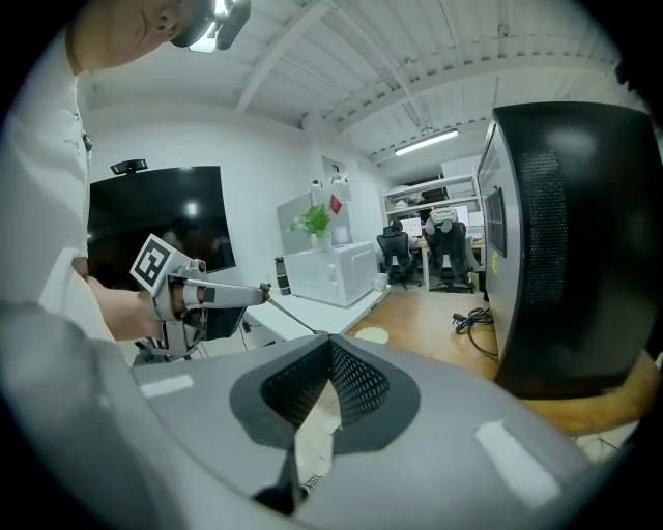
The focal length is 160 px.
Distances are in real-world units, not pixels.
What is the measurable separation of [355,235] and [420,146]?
6.586 feet

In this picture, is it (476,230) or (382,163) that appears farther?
(382,163)

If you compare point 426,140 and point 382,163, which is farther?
point 382,163

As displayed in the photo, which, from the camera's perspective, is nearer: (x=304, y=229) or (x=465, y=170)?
(x=304, y=229)

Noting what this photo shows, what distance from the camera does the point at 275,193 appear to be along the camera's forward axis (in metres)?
1.532

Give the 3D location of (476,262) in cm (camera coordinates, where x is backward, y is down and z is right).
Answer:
(-144.2, 0.2, 167.7)

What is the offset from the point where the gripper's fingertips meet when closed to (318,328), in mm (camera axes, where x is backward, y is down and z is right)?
(-445, 193, -42)

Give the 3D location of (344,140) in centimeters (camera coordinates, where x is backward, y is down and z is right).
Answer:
(-222.3, -203.8, 21.2)

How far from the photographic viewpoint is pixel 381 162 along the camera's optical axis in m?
3.472

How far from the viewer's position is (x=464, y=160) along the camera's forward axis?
2582mm

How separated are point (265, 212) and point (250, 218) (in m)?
0.177

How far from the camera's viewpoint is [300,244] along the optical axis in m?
1.406

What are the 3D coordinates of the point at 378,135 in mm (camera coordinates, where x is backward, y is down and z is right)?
(-2441, -2431, 895)

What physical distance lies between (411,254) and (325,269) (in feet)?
7.477

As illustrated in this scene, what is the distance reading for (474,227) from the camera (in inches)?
70.35

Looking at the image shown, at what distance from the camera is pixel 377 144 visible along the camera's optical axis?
2762 millimetres

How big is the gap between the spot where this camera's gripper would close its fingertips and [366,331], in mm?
311

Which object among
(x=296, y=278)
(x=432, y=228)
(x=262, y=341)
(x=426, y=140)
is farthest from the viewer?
(x=426, y=140)

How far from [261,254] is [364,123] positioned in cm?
259.9

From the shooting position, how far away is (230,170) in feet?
3.937

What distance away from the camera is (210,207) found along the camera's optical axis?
82.4cm

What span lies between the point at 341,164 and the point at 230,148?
1.500m

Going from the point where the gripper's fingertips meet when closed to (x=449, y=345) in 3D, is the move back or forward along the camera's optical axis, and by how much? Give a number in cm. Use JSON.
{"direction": "forward", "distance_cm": 24.2}

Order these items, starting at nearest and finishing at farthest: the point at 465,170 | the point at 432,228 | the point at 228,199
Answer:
the point at 228,199 → the point at 432,228 → the point at 465,170

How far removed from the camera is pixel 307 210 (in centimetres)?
128.9

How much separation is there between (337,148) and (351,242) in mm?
1578

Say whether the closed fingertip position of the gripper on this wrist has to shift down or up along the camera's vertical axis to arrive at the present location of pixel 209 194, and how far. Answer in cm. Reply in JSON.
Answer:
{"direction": "up", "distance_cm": 49.4}
